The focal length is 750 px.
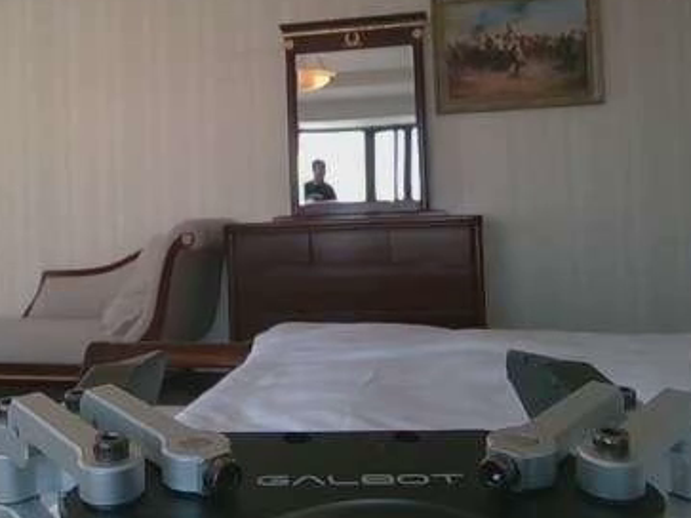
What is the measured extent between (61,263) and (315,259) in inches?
61.61

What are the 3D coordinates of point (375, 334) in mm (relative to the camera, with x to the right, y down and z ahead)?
(63, 161, 1661)

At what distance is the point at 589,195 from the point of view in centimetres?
365.1

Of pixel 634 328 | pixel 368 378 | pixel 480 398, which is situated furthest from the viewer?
pixel 634 328

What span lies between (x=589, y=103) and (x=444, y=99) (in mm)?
684

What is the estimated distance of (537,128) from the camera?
366.2 cm

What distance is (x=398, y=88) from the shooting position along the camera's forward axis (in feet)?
12.11

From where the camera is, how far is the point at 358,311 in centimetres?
334.2

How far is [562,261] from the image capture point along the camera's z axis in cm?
368.9

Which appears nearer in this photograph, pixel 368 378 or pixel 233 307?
pixel 368 378

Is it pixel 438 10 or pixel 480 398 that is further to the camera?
pixel 438 10

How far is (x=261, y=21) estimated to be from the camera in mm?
3795

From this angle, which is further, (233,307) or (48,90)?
(48,90)

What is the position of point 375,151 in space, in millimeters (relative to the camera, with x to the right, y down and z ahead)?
(147, -542, 3736)

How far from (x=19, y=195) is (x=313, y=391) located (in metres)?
3.37

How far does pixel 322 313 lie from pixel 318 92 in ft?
3.76

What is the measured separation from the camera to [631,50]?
357.9 cm

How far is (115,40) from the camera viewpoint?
3904mm

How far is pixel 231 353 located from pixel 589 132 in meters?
2.40

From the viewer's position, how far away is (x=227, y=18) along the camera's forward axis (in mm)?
3818

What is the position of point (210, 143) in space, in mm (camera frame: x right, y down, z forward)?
(-715, -608, 3877)

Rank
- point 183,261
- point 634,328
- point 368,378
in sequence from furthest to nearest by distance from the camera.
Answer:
point 634,328 > point 183,261 > point 368,378

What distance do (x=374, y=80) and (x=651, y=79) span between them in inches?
51.74
